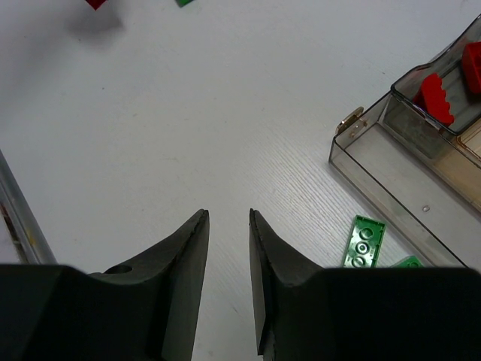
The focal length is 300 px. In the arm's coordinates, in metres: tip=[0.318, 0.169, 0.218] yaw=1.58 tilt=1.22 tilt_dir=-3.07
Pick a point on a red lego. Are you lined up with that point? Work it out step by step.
Red lego: pixel (430, 98)
Going straight down, the gripper lands at: (267, 255)
Gap right in the image ≈ 0.185 m
Gap up in the image ≈ 0.159 m
Image right, in the arm's axes = (cos(yaw), sin(yaw)) = (cos(1.58), sin(1.58)) = (-0.009, 1.000)
Image up, in the arm's axes = (-sin(yaw), cos(yaw)) = (-1.000, -0.009)
Move = gap right × image right + gap up × image up = 0.185 × (-0.009, 1.000) + 0.159 × (-1.000, -0.009) = (-0.161, 0.184) m
New position = tip + move = (0.318, 0.169) + (-0.161, 0.184) = (0.157, 0.353) m
Distance to move = √((-0.161)² + 0.184²) = 0.244 m
Lined up (within 0.02 m)? 0.244 ≥ 0.02, so no
